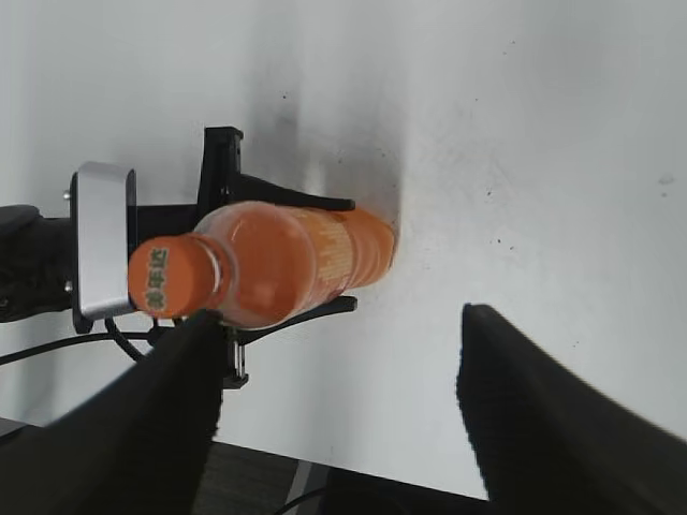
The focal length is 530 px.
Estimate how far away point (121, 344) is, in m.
0.380
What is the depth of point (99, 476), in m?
0.063
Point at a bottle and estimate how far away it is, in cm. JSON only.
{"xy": [259, 262], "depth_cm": 21.0}
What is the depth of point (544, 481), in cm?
7.6
